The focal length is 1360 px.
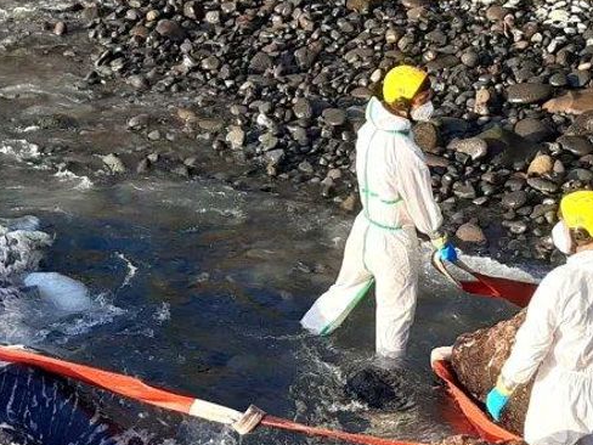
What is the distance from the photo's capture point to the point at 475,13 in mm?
13120

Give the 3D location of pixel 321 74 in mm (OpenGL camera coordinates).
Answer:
(223, 1345, -12508)

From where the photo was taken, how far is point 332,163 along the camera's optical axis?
11.4 metres

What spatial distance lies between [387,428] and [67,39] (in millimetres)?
6867

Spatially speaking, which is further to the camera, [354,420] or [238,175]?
[238,175]

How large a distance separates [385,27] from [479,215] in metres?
2.99

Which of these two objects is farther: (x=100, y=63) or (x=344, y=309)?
(x=100, y=63)

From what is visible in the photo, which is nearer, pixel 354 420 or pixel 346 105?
pixel 354 420

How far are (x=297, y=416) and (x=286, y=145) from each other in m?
3.84

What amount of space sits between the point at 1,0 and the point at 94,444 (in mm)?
8632

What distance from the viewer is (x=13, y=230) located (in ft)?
33.0

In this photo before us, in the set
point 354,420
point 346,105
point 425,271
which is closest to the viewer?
point 354,420

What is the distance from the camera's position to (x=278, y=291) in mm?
9812

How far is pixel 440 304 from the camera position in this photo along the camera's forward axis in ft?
31.7

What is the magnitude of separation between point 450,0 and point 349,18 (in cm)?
99

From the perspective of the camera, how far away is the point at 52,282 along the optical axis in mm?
9520

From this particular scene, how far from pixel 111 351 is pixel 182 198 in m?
2.48

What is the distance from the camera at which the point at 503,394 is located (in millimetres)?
7120

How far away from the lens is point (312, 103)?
12128 millimetres

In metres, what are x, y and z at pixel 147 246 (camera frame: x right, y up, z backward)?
(-1.13, -0.18, -10.32)

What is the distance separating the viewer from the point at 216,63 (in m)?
12.8

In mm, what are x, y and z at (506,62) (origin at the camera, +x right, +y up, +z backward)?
(1859, 1422, -12345)

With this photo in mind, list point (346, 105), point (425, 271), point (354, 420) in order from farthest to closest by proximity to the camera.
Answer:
point (346, 105) > point (425, 271) > point (354, 420)
